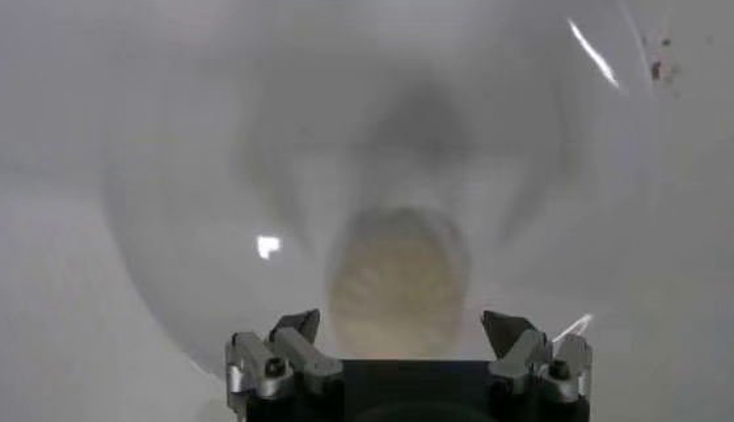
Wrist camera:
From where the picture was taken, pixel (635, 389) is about 32 cm away.
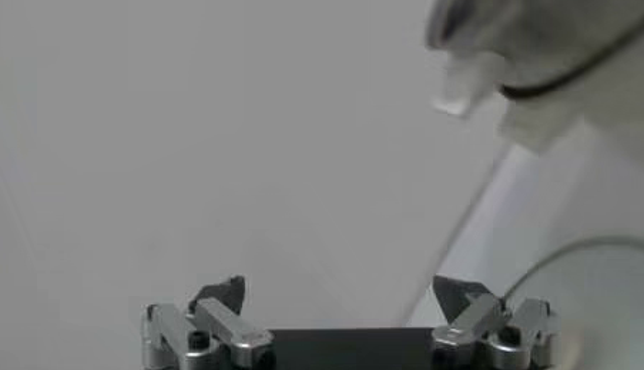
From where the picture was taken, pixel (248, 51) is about 65 cm away.
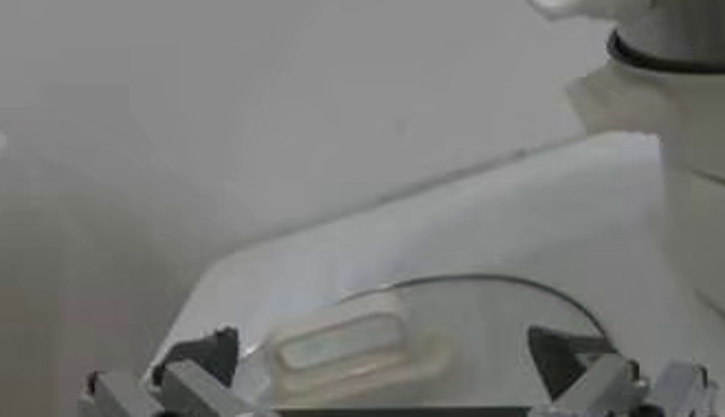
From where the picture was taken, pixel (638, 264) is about 47 cm away.
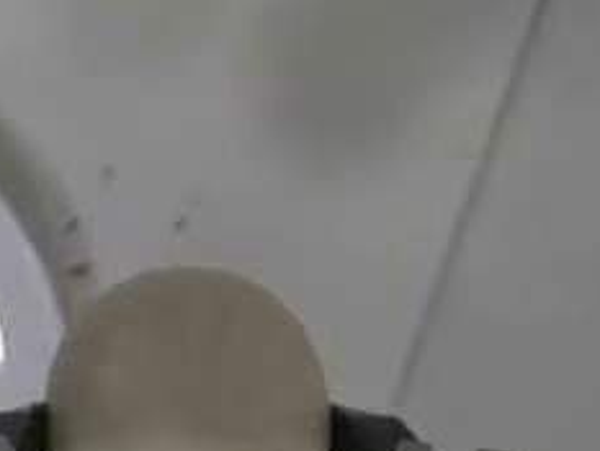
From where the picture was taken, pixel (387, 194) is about 48 cm away.
